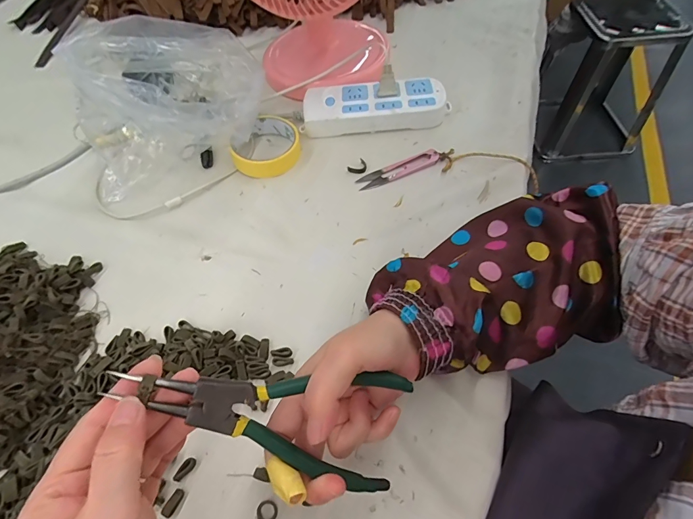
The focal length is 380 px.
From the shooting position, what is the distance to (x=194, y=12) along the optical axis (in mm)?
633

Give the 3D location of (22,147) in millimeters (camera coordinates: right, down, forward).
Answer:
(-438, -152, 511)

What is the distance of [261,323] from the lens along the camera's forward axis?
357mm

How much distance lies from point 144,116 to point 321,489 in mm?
369

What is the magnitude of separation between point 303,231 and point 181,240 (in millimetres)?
133

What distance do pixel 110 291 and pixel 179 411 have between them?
0.793ft

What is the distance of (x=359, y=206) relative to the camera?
1.402ft

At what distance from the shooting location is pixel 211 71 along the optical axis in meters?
0.468

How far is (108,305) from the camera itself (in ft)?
1.244

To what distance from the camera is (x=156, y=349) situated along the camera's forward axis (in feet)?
1.108

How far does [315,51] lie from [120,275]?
0.431 metres

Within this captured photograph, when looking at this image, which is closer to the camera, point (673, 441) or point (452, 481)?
point (673, 441)

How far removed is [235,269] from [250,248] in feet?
0.096

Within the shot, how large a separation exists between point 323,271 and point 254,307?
7.6 cm

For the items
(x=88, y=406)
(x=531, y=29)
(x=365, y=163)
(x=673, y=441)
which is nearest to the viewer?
(x=673, y=441)

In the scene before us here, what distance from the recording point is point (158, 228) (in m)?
0.425

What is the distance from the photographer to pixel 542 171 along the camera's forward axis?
1474 millimetres

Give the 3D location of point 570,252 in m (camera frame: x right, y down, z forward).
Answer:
(0.169, -0.005, 0.286)

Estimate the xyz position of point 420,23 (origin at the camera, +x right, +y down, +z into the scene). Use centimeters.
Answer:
(12.2, -39.0, 62.4)

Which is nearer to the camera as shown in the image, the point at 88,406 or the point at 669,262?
the point at 669,262

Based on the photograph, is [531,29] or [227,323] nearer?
[227,323]

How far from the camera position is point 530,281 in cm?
29.5

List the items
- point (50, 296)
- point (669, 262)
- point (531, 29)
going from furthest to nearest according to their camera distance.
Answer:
point (531, 29)
point (50, 296)
point (669, 262)
